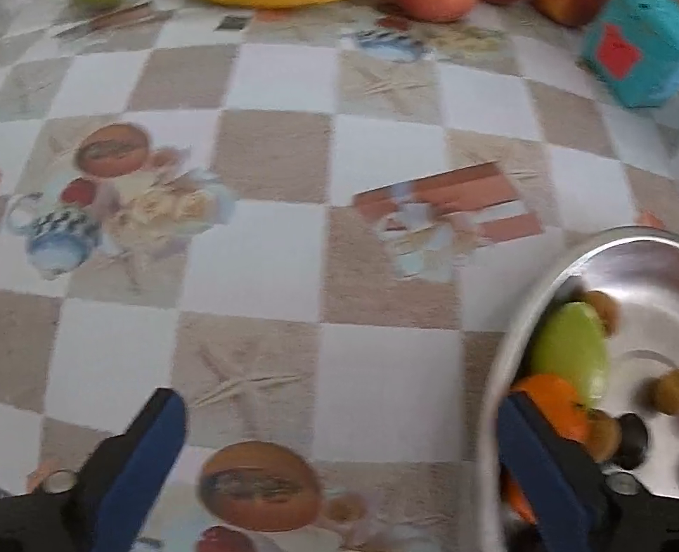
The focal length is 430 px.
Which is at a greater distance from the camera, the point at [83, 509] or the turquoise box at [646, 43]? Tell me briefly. The turquoise box at [646, 43] is further away.
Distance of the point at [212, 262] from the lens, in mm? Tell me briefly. Its depth is about 205 mm.
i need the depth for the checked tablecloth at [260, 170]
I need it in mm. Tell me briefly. Roughly 225 mm.
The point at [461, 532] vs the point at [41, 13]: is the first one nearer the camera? yes
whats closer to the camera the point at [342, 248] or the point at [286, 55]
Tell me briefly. Closer: the point at [342, 248]
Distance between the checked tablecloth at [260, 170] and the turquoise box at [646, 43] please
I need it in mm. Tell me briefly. Looks like 292 mm.
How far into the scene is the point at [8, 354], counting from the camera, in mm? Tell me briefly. 178 mm or so.
